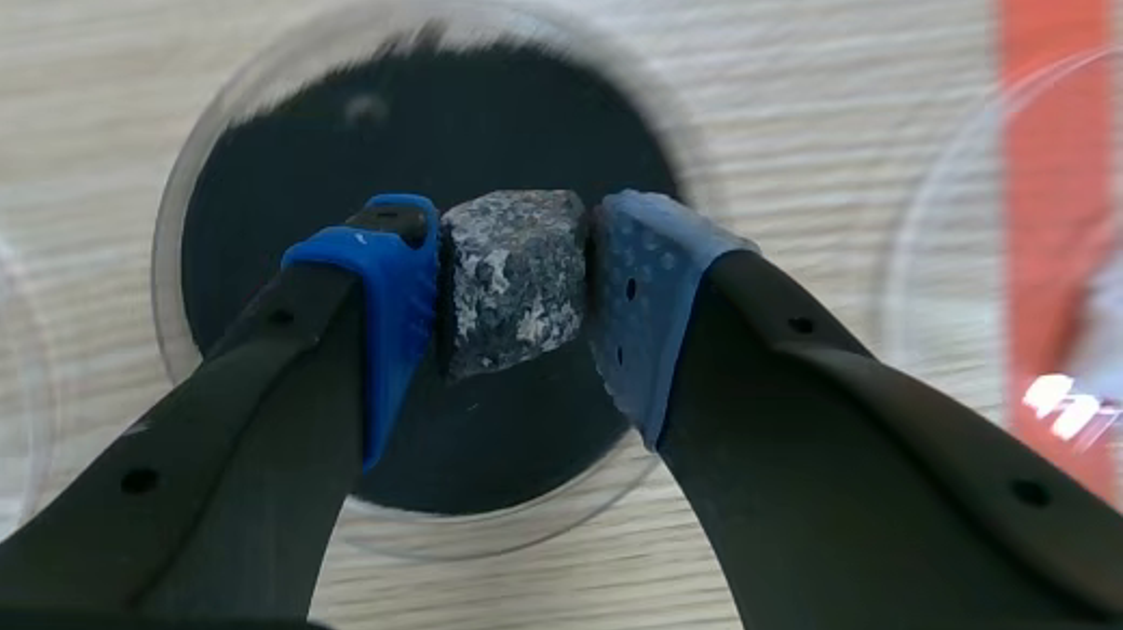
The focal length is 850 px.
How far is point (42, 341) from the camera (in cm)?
14.5
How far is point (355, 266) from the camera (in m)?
0.12
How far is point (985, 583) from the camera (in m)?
0.07
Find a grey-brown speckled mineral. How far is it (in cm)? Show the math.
Location: (510, 242)
Edge pixels: (512, 193), (512, 365)
Span in the image = 365 - 193 = 172 px
Actual span ≈ 3.0 cm
Distance from the camera = focal length × actual span / span in the image = 850 × 3.0 / 172 = 14.8 cm
